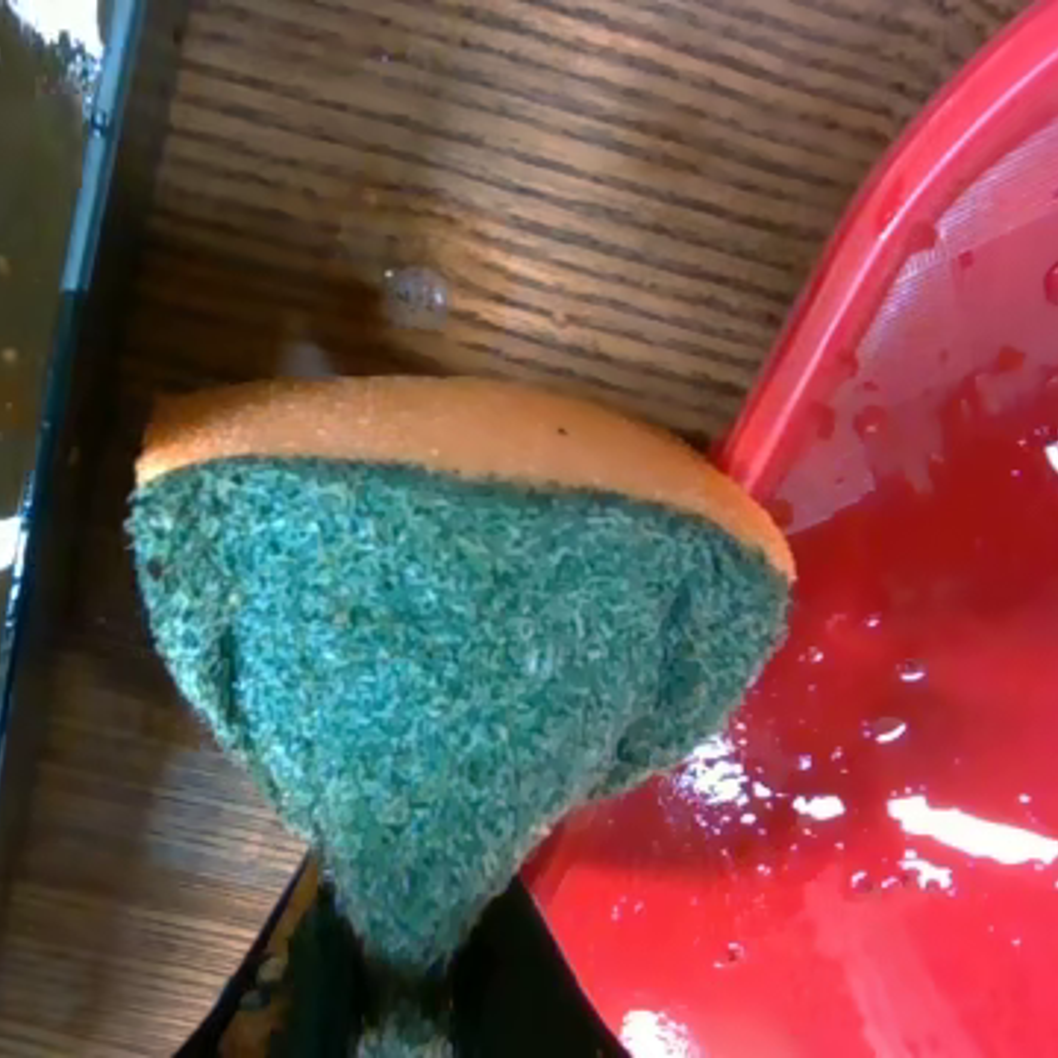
width across the scrubbing sponge seen at [465, 577] - 4.2 cm.
sensor-to-scrubbing sponge seen at [465, 577] distance - 7.0 cm.
